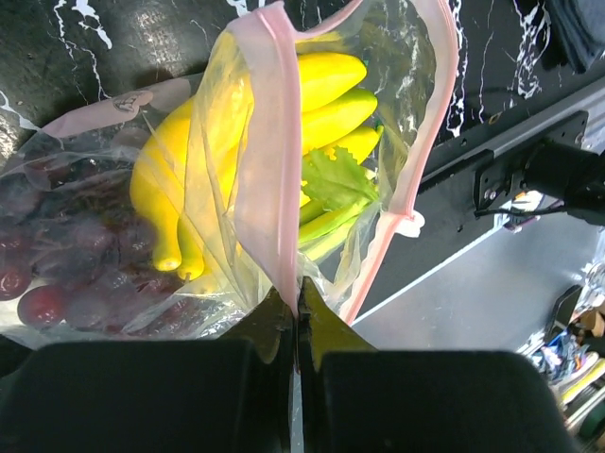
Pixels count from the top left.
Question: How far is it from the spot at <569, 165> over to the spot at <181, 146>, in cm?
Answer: I'd say 42 cm.

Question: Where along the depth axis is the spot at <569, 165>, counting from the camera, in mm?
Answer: Somewhere near 414 mm.

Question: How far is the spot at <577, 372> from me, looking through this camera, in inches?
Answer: 119 in.

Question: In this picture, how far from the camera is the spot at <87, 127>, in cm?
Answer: Close to 22 cm.

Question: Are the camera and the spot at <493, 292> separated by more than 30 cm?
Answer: yes

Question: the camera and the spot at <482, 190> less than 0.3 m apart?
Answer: no

